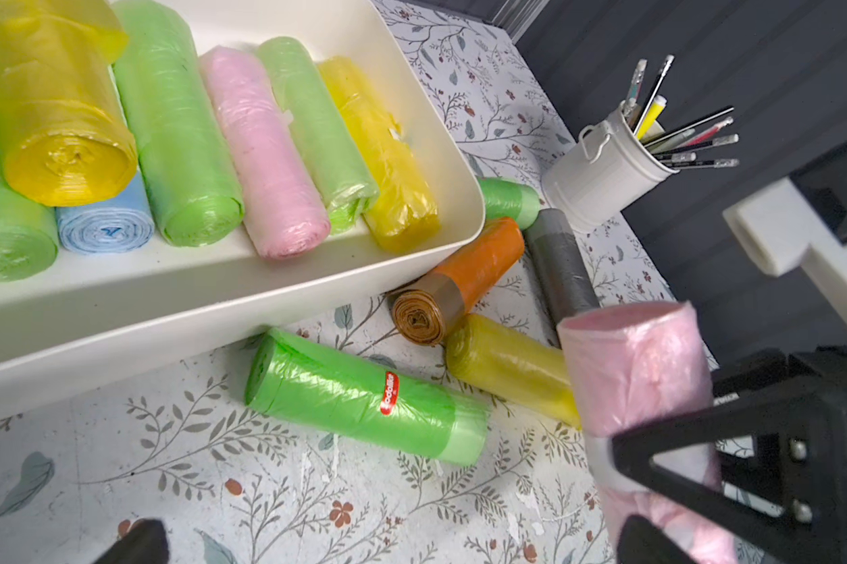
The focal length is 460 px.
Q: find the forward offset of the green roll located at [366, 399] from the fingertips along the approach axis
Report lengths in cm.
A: 13.7
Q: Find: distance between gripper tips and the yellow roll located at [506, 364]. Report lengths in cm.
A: 24.2
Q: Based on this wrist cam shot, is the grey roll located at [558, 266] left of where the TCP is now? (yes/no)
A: no
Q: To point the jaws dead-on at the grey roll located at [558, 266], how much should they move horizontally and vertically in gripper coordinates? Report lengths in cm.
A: right 16.3 / down 9.4
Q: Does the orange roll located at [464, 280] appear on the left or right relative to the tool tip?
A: right
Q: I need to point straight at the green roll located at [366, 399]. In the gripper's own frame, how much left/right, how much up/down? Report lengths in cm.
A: left 1.2 / down 8.0
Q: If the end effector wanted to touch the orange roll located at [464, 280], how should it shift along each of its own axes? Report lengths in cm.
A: right 5.6 / down 6.1 / forward 23.8
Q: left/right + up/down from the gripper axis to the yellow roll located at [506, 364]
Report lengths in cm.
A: right 8.4 / down 10.6
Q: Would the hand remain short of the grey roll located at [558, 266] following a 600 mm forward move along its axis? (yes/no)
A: no
